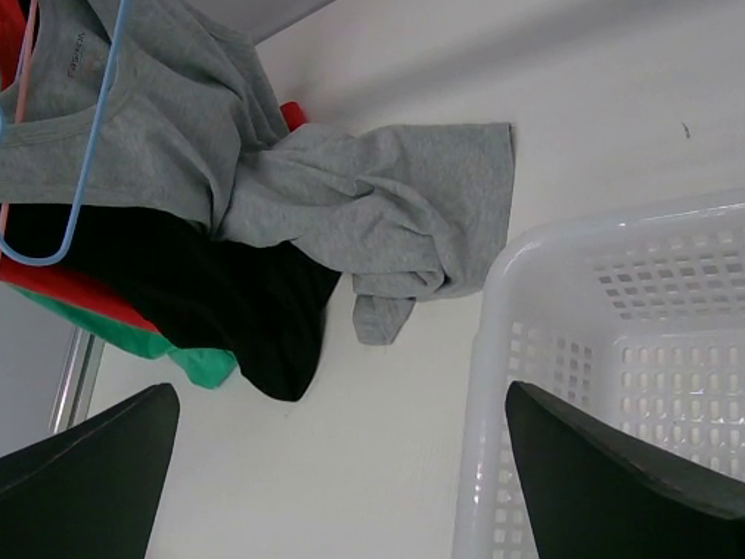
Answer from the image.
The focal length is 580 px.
1. Horizontally in the image, which side of the grey garment at (400, 208) is the gripper on? Answer in JSON.
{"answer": "left"}
2. Is the white basket at (663, 319) positioned left of the gripper? Answer in JSON.
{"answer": false}
3. As the image shows it, is the grey garment at (400, 208) left or right of the black garment at (250, 301)? Answer in JSON.
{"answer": "right"}
4. Toward the grey garment at (400, 208) in the image: is the black garment at (250, 301) moved up or down? Answer in JSON.
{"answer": "up"}
5. Against the black garment at (250, 301) as a reference, what is the depth of the white basket at (663, 319) relative to the camera? Answer farther or closer. Answer in JSON.
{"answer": "closer"}
